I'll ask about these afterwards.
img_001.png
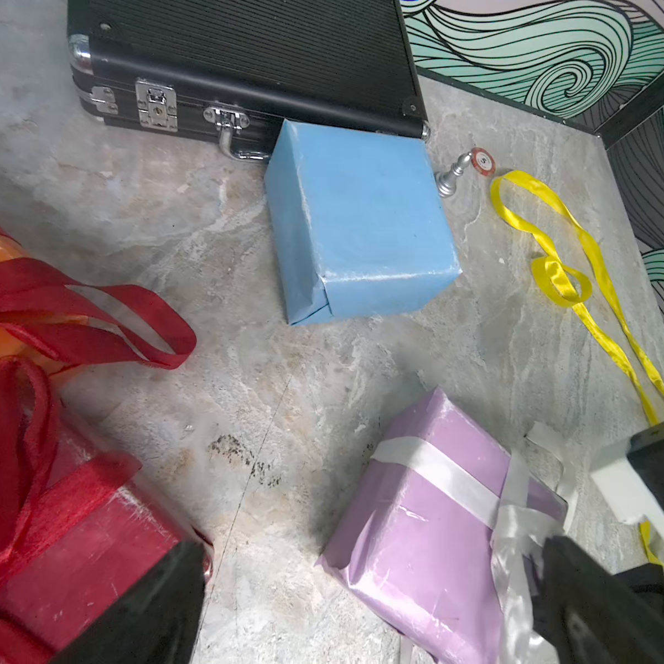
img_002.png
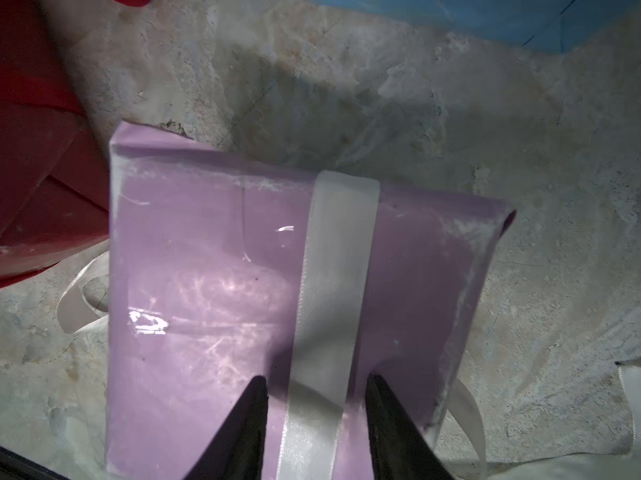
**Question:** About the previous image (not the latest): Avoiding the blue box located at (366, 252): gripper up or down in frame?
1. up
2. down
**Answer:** 2

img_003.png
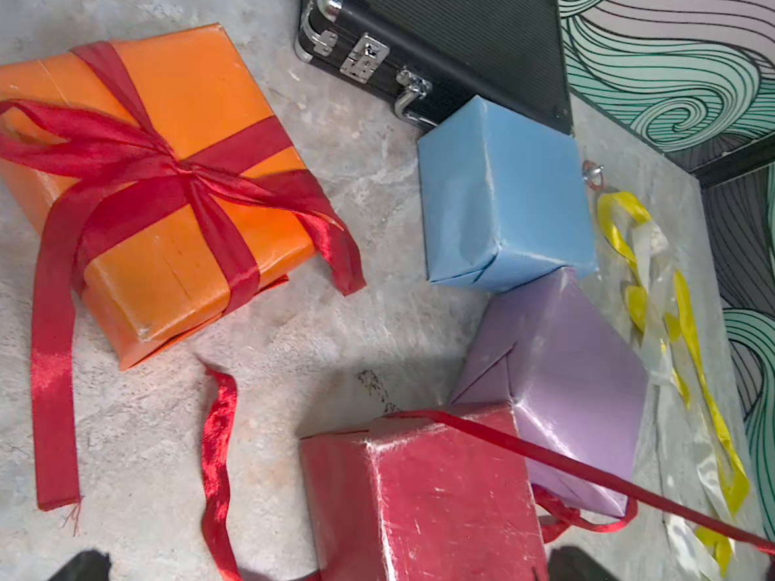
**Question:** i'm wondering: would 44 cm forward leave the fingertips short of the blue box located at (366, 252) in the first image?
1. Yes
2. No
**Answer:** 2

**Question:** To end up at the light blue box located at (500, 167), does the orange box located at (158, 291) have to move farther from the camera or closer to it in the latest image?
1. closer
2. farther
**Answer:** 2

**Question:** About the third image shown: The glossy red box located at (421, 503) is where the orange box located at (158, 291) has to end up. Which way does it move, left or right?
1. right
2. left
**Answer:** 1

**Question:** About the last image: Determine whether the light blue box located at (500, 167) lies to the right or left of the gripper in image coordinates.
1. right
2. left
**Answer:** 1

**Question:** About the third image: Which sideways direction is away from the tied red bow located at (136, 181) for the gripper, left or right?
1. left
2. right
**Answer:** 2

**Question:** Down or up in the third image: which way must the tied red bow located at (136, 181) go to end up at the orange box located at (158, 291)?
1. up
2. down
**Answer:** 2

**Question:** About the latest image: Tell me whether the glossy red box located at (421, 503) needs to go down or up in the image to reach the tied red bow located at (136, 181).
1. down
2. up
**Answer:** 2

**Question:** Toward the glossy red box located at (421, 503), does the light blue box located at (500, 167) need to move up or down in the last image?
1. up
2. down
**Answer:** 2

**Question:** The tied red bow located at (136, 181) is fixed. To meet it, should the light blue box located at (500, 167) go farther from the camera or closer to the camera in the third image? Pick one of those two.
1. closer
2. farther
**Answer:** 1

